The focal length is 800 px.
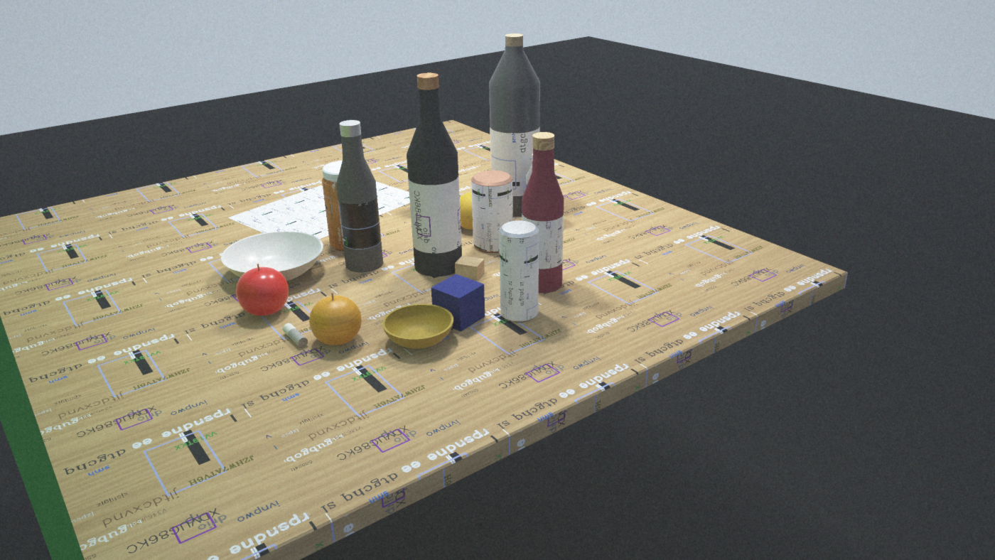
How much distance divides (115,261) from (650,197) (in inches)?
37.24

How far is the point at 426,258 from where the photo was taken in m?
1.23

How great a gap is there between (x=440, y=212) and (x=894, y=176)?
339.4 centimetres

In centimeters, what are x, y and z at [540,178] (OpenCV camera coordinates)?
(6.0, -14.1, 112.2)

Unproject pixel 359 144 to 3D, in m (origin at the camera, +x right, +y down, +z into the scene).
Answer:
(-0.205, -0.200, 1.189)

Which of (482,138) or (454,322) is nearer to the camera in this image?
(454,322)

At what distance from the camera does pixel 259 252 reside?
1.30 m

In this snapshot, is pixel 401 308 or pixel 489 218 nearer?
pixel 401 308

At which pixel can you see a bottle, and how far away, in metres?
(433, 187), 1.176 metres

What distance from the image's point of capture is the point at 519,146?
139.0 centimetres

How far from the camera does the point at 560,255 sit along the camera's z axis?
1176 millimetres

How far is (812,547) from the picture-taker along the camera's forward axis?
179.9 centimetres

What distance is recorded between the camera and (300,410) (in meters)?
0.94

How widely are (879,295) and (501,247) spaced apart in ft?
7.27

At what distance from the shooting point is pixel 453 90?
5582mm

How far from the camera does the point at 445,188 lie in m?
1.18

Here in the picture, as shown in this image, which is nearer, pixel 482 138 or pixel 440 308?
pixel 440 308

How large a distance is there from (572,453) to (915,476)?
850 mm
